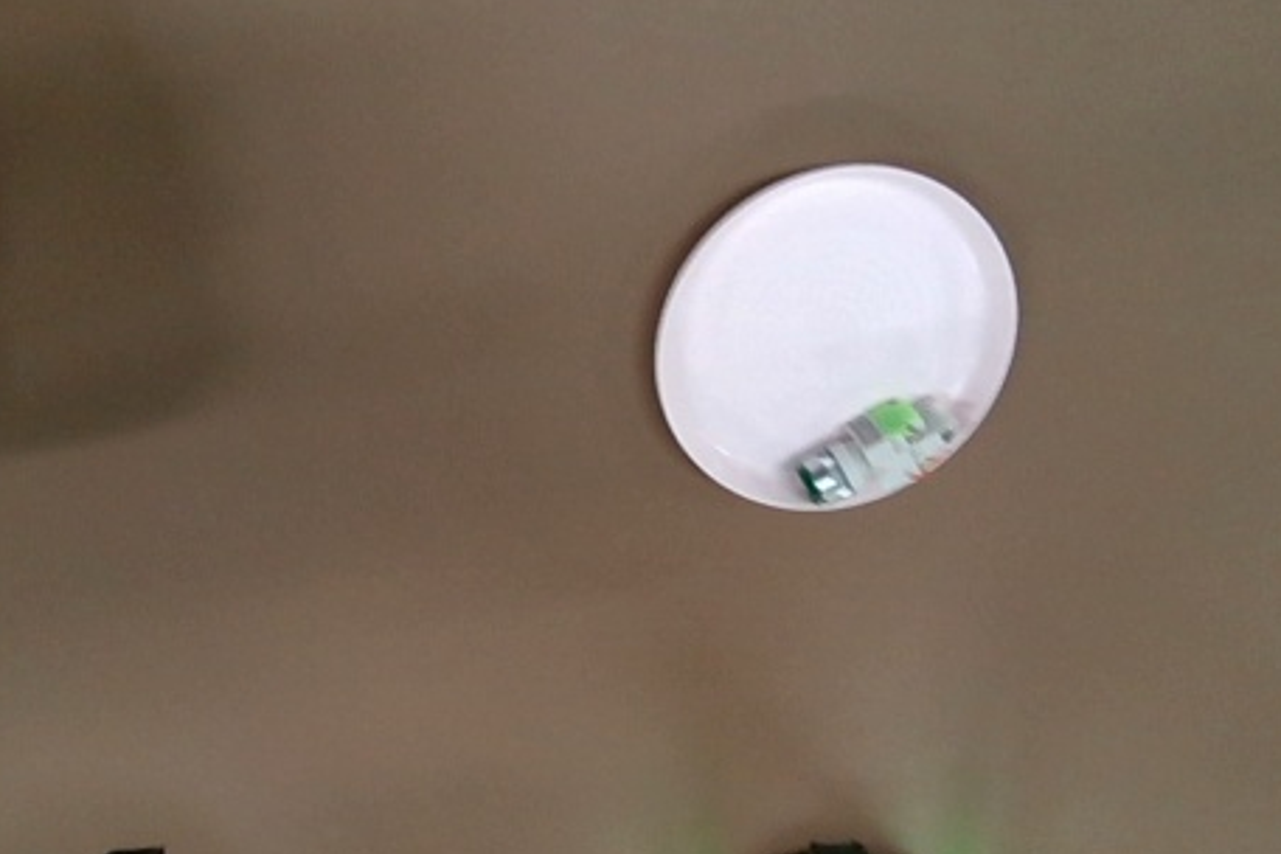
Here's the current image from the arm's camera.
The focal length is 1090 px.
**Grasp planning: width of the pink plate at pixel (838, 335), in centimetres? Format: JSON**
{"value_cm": 18.6}

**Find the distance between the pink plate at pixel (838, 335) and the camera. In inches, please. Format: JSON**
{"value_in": 22.1}

